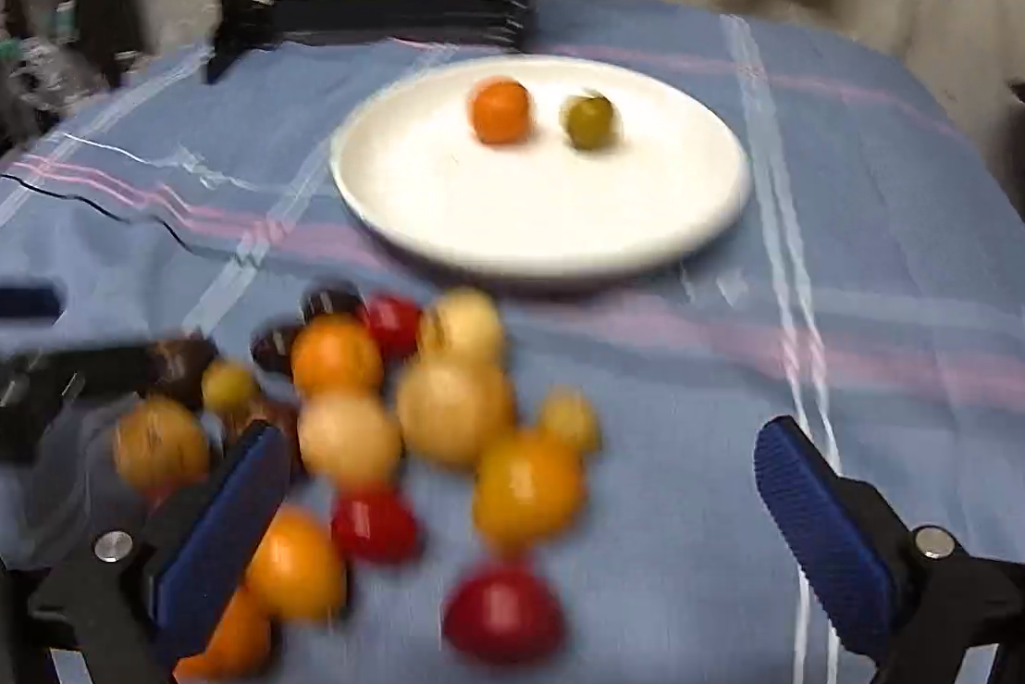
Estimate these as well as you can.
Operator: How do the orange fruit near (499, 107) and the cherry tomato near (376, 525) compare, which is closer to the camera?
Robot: cherry tomato
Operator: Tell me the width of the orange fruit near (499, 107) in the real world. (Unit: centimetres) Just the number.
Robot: 4.1
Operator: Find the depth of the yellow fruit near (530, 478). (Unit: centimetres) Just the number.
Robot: 17.9
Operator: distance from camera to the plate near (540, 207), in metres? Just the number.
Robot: 0.336
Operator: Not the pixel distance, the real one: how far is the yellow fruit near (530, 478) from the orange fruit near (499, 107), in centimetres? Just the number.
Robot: 25.7
